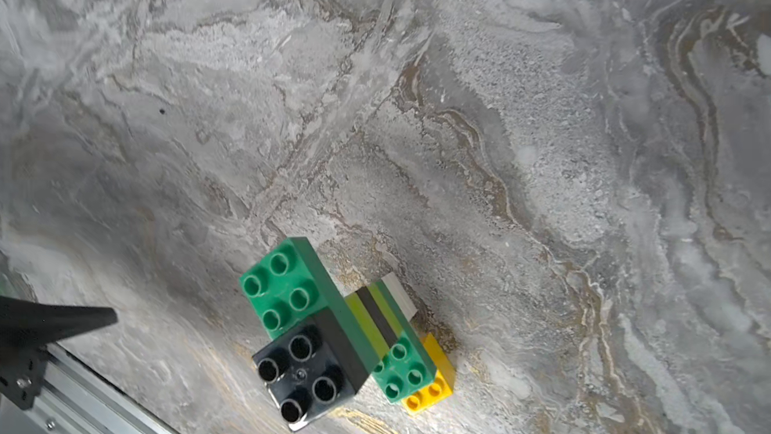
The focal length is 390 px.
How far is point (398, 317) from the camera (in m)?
0.22
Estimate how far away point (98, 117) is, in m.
0.37
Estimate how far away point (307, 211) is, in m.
0.30
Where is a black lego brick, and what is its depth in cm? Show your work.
Location: (296, 365)
Edges: (269, 392), (351, 344)
Size in the image = √((351 - 269)² + (392 - 344)²) = 95 px
Physical size ≈ 3.5 cm
Depth = focal length · physical size / size in the image = 390 · 3.5 / 95 = 14.4 cm
